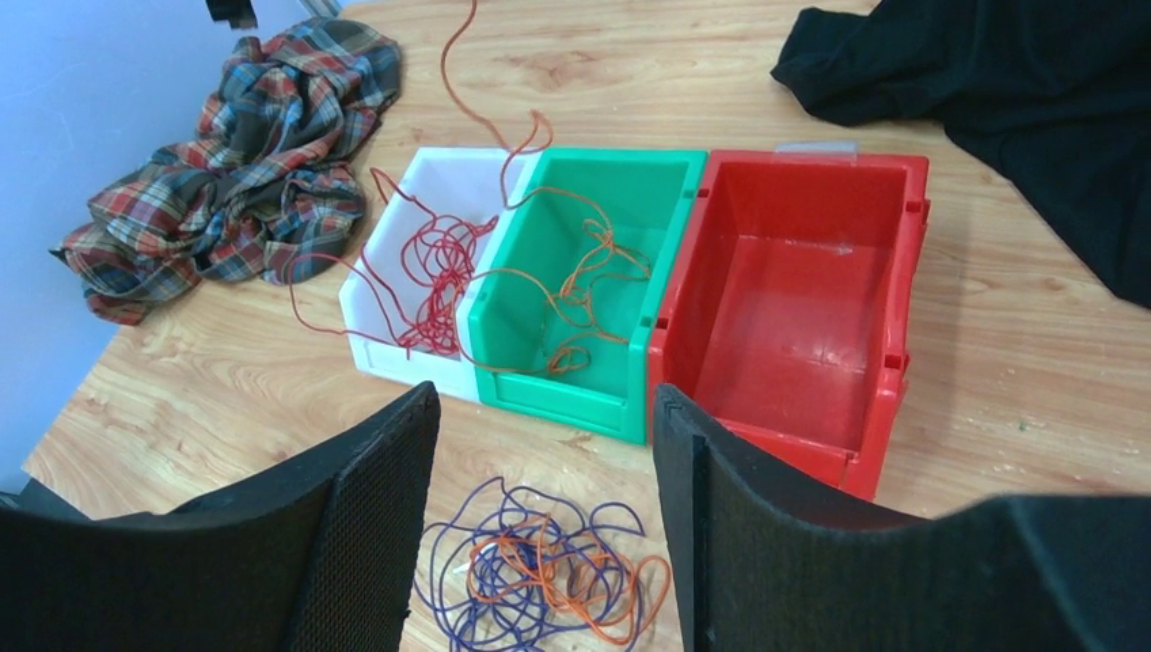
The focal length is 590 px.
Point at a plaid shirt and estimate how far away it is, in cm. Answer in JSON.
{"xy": [242, 197], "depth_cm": 57.1}
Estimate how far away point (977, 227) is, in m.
0.358
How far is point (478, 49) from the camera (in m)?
0.656
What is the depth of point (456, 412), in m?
0.437
